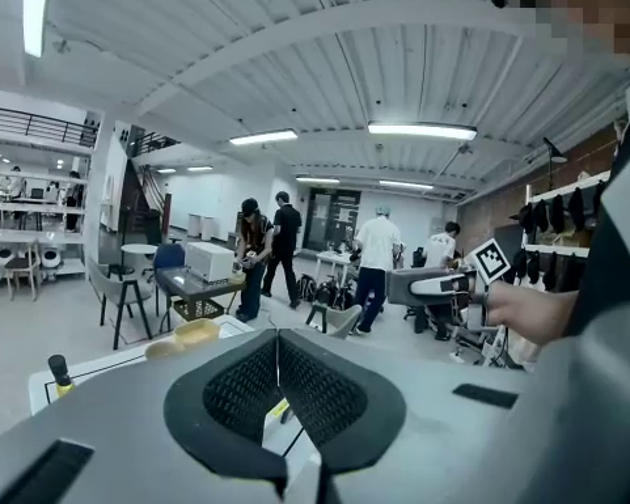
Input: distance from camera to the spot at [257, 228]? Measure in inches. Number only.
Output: 85.5
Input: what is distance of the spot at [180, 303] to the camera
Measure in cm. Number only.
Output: 167.5
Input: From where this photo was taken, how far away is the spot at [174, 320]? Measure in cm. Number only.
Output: 186.2
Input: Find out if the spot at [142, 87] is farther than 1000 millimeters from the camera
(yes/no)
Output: yes
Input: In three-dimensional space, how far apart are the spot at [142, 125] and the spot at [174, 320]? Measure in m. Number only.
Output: 3.550
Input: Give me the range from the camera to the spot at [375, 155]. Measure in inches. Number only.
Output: 165.4
